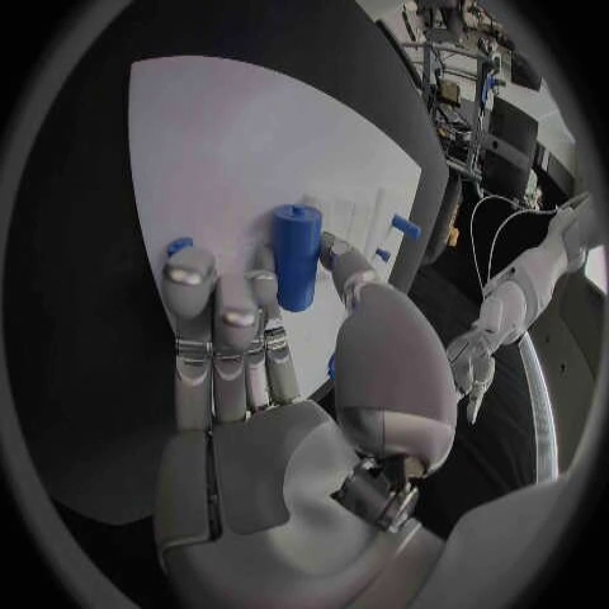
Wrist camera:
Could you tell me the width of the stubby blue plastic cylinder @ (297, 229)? 2.8 centimeters
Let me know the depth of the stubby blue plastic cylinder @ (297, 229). 9.8 centimeters
